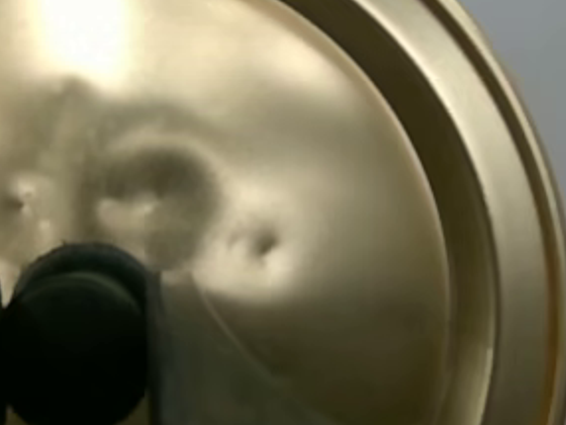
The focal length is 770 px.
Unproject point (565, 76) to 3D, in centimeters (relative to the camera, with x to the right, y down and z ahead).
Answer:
(15.9, -7.9, 46.2)

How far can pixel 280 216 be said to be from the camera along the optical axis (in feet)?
0.52

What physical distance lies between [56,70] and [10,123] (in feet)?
0.05

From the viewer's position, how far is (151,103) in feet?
0.50

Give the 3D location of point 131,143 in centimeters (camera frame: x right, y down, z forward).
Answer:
(-3.0, -1.4, 15.2)

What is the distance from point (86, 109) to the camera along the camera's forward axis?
0.493 ft

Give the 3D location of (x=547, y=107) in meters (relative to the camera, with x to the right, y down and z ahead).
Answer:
(0.150, -0.062, 0.468)

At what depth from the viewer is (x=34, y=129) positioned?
150 millimetres

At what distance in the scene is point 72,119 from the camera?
0.15 metres

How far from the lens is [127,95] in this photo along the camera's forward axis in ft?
0.50

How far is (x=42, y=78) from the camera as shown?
0.15m

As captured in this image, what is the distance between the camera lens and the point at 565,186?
488mm

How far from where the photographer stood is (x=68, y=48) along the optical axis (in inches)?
5.90
